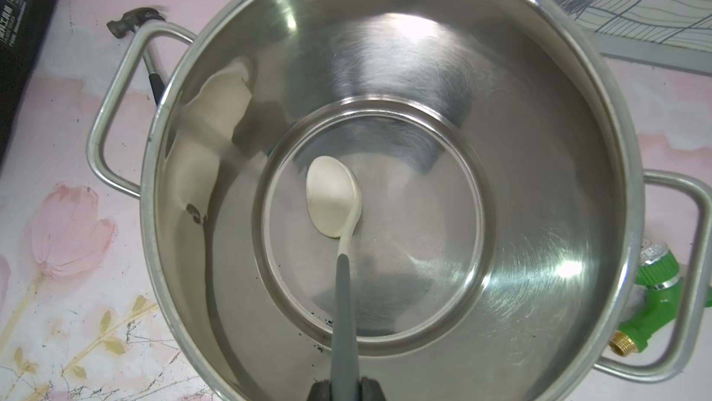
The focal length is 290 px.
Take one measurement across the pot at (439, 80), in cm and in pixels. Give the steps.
Real size ~ 26.2 cm
Edges: (157, 299), (628, 115)
Apparent size = sqrt((628 - 157)**2 + (299 - 115)**2) = 506 px
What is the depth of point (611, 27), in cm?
32.7
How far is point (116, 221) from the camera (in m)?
0.347
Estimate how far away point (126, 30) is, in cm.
36.4
